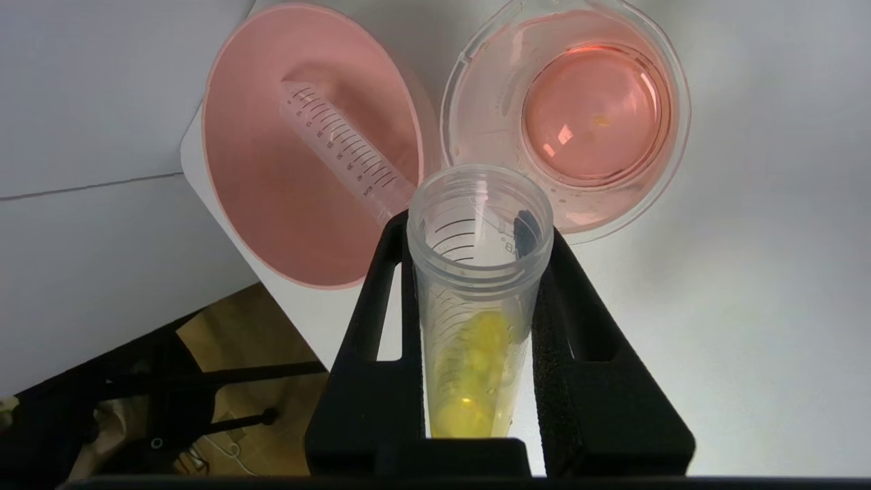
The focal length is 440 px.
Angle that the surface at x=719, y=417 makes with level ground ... 0 degrees
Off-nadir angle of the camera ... 31 degrees
